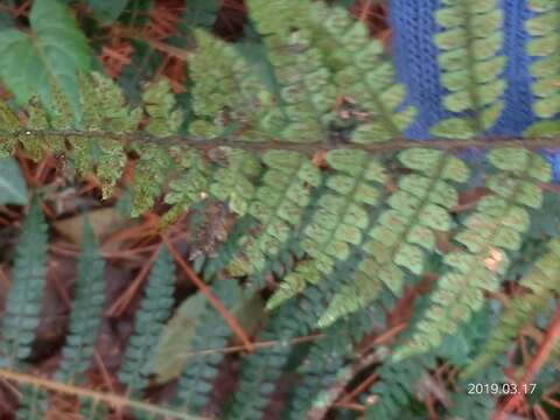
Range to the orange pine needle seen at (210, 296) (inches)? 14
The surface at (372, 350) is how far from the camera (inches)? 14
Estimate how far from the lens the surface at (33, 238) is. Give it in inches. 13
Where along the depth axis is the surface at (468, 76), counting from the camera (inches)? 9
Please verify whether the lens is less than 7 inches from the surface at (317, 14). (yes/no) no
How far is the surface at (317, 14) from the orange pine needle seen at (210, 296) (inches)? 5
